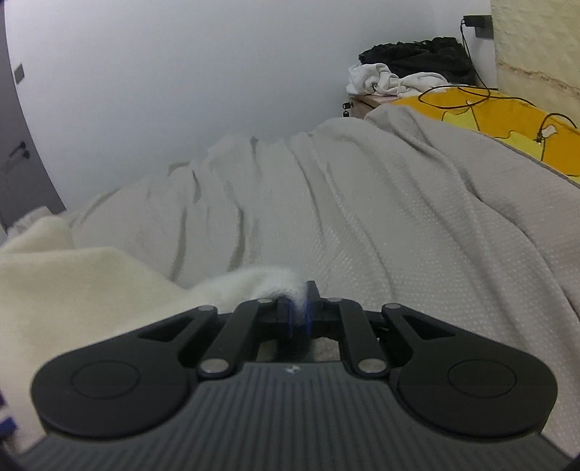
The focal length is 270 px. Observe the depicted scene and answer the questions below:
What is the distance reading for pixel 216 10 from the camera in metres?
0.74

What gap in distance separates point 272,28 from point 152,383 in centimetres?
110.5

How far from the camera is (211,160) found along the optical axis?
0.52 metres

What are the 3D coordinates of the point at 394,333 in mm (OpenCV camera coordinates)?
(31, 32, 77)

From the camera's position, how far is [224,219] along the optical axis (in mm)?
363

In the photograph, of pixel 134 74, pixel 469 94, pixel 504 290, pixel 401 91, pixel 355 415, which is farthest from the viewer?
pixel 134 74

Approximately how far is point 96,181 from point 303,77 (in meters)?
1.07

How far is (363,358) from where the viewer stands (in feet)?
0.20

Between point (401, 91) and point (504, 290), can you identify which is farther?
point (401, 91)

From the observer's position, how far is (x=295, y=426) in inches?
1.60

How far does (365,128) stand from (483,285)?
1.054ft

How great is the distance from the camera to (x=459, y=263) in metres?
0.21

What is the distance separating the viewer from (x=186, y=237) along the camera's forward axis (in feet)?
1.13

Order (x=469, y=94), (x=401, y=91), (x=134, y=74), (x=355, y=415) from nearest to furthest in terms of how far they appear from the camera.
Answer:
(x=355, y=415)
(x=469, y=94)
(x=401, y=91)
(x=134, y=74)

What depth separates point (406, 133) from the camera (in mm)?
367

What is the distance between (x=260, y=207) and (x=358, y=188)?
0.437 ft

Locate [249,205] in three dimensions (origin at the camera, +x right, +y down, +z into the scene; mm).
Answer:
(-62, -34, 378)

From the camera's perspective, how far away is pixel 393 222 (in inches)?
10.93

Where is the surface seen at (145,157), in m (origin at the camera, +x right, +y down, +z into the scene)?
(-0.644, -0.315, 1.028)

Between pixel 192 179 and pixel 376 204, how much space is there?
0.34 metres

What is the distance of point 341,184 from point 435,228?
148 millimetres

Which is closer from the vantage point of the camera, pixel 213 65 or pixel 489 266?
pixel 489 266

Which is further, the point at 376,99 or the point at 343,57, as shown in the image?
the point at 343,57
